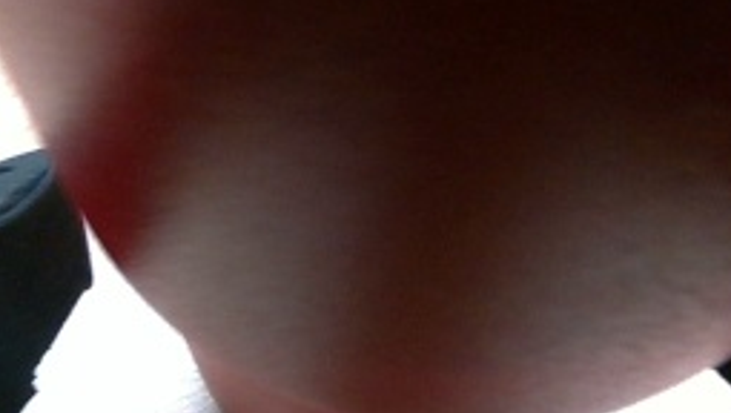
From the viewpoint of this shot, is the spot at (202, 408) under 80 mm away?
no
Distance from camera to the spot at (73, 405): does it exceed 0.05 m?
yes
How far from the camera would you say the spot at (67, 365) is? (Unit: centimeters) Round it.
around 12 cm
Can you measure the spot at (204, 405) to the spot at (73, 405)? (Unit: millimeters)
around 26 mm
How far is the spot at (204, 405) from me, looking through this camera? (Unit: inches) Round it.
around 5 in
